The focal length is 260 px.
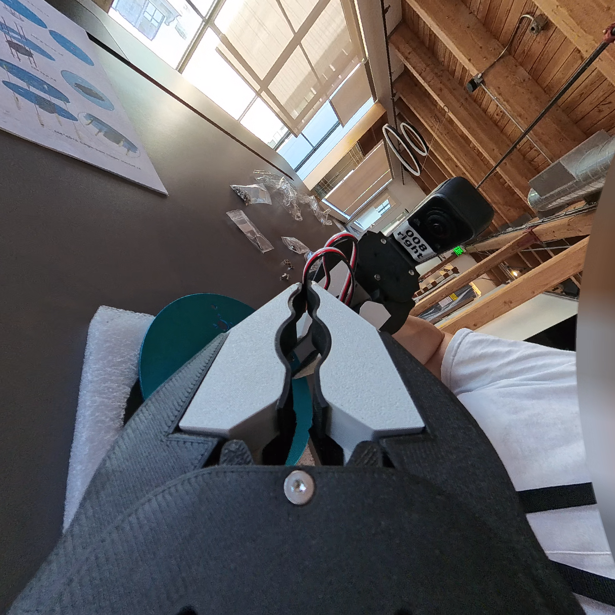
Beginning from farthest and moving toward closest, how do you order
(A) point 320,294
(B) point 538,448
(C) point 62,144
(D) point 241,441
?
(B) point 538,448 → (C) point 62,144 → (A) point 320,294 → (D) point 241,441

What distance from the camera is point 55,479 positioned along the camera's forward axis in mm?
87

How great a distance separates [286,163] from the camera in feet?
3.126

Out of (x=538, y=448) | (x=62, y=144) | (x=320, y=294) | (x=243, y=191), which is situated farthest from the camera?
(x=243, y=191)

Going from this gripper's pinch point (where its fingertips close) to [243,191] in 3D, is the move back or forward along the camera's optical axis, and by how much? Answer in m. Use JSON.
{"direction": "forward", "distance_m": 0.234}

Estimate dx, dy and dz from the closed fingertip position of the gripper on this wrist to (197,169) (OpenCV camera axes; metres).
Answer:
(-0.139, -0.160, 0.174)

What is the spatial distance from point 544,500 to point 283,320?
0.290m

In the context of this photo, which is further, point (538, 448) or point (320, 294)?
point (538, 448)

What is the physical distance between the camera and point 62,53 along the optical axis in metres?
0.251

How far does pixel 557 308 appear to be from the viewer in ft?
14.290

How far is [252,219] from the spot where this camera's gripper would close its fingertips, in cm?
25.3

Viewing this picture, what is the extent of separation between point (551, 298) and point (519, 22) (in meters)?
4.145

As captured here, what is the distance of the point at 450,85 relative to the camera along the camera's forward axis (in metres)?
4.067

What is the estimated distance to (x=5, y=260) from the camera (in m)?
0.114

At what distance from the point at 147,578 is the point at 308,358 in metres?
0.148

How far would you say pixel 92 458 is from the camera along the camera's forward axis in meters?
0.092

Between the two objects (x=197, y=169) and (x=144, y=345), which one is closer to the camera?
(x=144, y=345)

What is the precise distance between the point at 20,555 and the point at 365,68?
6.522 metres

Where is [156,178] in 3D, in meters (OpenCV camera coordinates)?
(-0.142, -0.122, 0.243)

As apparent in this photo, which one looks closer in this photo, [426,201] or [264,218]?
[426,201]

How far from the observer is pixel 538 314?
14.835 feet

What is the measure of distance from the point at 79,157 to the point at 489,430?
0.459 m

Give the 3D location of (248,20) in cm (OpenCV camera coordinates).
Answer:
(-72.0, -350.3, 314.4)

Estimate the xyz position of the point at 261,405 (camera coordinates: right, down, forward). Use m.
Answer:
(-0.012, 0.027, 0.070)

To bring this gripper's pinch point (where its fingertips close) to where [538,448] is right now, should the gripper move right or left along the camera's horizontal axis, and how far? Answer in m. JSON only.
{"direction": "right", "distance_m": 0.230}

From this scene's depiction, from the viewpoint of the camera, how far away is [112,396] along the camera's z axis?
10.9 cm

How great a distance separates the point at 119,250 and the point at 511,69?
14.989ft
